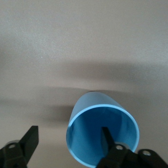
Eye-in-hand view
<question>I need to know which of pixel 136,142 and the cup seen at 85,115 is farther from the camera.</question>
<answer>the cup seen at 85,115</answer>
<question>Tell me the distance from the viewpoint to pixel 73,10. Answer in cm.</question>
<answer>I'd say 21.7 cm.</answer>
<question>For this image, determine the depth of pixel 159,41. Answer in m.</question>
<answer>0.233 m from the camera.</answer>
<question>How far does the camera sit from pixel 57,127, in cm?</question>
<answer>Roughly 25.5 cm from the viewpoint.</answer>
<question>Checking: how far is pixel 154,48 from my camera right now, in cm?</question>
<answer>About 23.5 cm.</answer>
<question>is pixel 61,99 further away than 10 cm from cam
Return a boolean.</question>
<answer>true</answer>
